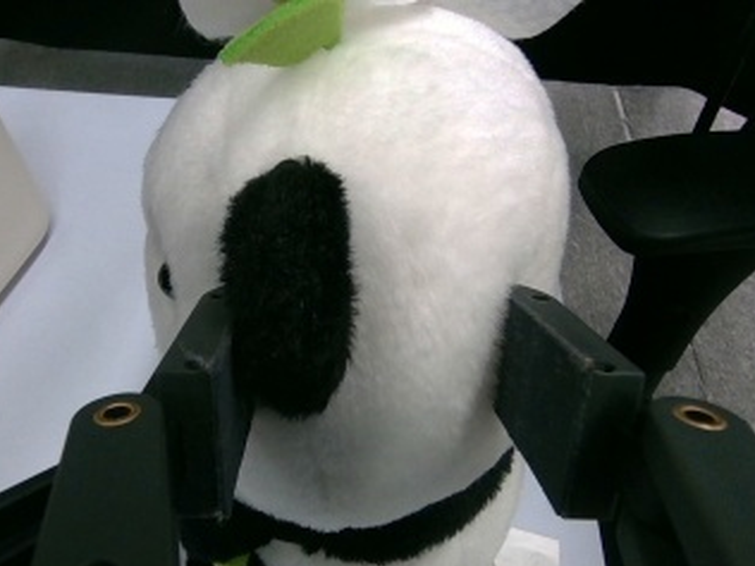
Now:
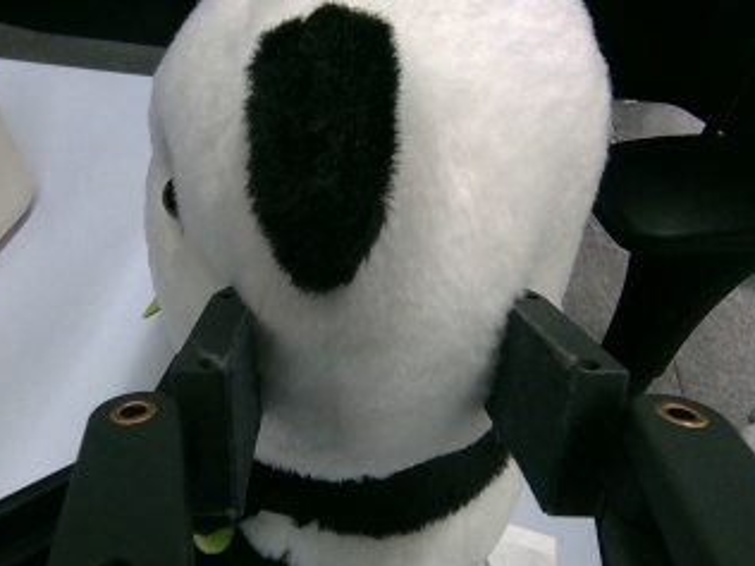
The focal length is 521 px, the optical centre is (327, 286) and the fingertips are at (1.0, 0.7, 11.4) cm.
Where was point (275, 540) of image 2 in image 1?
[288, 565]
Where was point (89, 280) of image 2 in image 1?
[105, 304]
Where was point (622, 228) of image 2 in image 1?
[624, 231]
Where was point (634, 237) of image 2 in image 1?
[635, 241]
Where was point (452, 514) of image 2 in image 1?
[449, 539]
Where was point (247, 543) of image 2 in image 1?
[261, 565]
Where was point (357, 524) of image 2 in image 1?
[360, 551]
